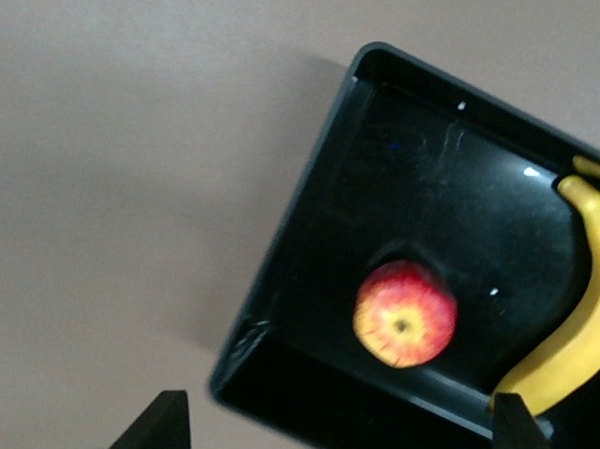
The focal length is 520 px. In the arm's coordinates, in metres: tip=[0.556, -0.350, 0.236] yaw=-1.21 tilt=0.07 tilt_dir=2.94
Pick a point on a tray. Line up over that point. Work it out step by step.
Tray: at (430, 172)
Going straight down, the gripper lands at: (371, 259)
Offset right in the picture ≈ 0.046 m
Offset up in the picture ≈ 0.067 m
Picture right, in the arm's axes = (cos(yaw), sin(yaw)) = (cos(-1.21), sin(-1.21)) = (0.353, -0.936)
Picture up, in the arm's axes = (-sin(yaw), cos(yaw)) = (0.936, 0.353)
Move = offset right × picture right + offset up × picture up = 0.046 × (0.353, -0.936) + 0.067 × (0.936, 0.353) = (0.079, -0.019) m
Target = tip + move = (0.556, -0.350) + (0.079, -0.019) = (0.635, -0.369) m
Distance to move = √(0.079² + (-0.019)²) = 0.081 m
Lined up to begin with (within 0.02 m)? 0.081 ≥ 0.02, so no
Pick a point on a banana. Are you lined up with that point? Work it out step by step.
Banana: at (566, 360)
Going straight down, the gripper lands at: (371, 259)
Offset right in the picture ≈ 0.139 m
Offset up in the picture ≈ -0.066 m
Picture right, in the arm's axes = (cos(yaw), sin(yaw)) = (cos(-1.21), sin(-1.21)) = (0.353, -0.936)
Picture up, in the arm's axes = (-sin(yaw), cos(yaw)) = (0.936, 0.353)
Move = offset right × picture right + offset up × picture up = 0.139 × (0.353, -0.936) + (-0.066) × (0.936, 0.353) = (-0.013, -0.153) m
Target = tip + move = (0.556, -0.350) + (-0.013, -0.153) = (0.543, -0.503) m
Distance to move = √((-0.013)² + (-0.153)²) = 0.154 m
Lined up (within 0.02 m)? 0.154 ≥ 0.02, so no
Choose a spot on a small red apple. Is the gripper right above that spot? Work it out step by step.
Small red apple: at (406, 309)
Going straight down, the gripper lands at: (371, 259)
Offset right in the picture ≈ 0.025 m
Offset up in the picture ≈ -0.019 m
Picture right, in the arm's axes = (cos(yaw), sin(yaw)) = (cos(-1.21), sin(-1.21)) = (0.353, -0.936)
Picture up, in the arm's axes = (-sin(yaw), cos(yaw)) = (0.936, 0.353)
Move = offset right × picture right + offset up × picture up = 0.025 × (0.353, -0.936) + (-0.019) × (0.936, 0.353) = (-0.009, -0.030) m
Target = tip + move = (0.556, -0.350) + (-0.009, -0.030) = (0.547, -0.380) m
Distance to move = √((-0.009)² + (-0.030)²) = 0.031 m
Lined up (within 0.02 m)? 0.031 ≥ 0.02, so no
